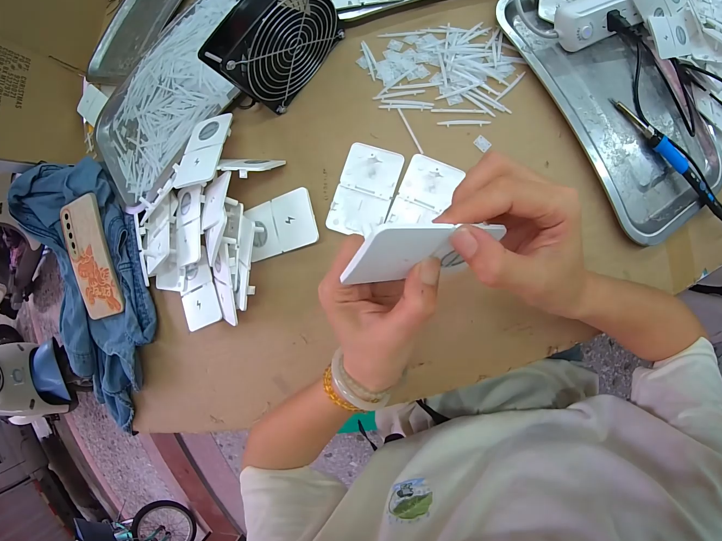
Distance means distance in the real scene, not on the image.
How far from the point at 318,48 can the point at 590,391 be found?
1.873 ft

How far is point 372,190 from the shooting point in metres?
0.302

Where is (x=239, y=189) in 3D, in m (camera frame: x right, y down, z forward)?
(-0.132, -0.085, 0.335)

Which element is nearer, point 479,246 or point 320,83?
point 479,246

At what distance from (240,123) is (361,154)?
0.148 m

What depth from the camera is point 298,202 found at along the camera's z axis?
0.987ft

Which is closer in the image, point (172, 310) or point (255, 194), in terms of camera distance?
point (255, 194)

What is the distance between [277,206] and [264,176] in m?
0.045

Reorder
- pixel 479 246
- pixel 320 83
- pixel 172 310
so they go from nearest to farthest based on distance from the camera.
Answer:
pixel 479 246 < pixel 320 83 < pixel 172 310

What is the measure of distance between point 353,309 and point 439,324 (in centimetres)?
13.0

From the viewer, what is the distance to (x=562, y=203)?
152mm

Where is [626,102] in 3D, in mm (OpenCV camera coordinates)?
(282, -179, 237)

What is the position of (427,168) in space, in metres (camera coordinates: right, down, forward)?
(0.061, -0.094, 0.292)

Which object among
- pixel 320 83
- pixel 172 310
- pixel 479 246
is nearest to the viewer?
pixel 479 246

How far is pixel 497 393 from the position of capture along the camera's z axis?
1.233 ft

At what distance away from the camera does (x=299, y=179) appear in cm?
32.0

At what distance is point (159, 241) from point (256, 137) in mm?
157

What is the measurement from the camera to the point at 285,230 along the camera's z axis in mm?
308

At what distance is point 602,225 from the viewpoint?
0.869 feet

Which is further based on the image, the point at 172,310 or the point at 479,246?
the point at 172,310

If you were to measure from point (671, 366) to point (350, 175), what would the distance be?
0.360m

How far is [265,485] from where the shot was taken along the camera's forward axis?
0.261m

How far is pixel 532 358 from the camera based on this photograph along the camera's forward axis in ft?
0.952
